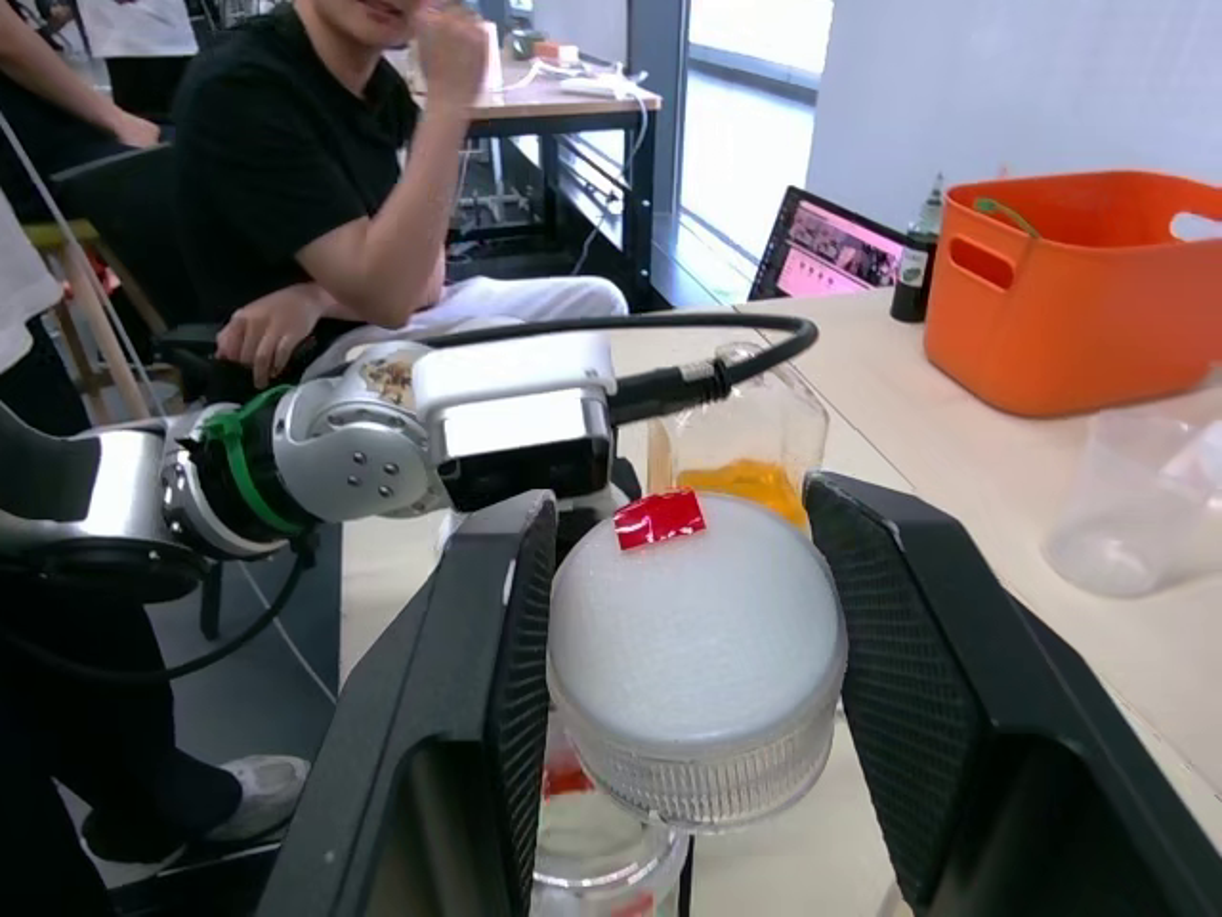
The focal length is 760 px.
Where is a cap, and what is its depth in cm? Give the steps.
Pixel: (695, 660)
Edges: (555, 704), (845, 628)
Size in the image = sqrt((845 - 555)**2 + (704 - 628)**2) = 300 px
True size ~ 3.4 cm
Distance from the camera = focal length * true size / size in the image = 760 * 3.4 / 300 = 8.6 cm
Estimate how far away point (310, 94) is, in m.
0.893
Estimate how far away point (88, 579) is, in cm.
29.9
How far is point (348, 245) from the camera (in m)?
0.890
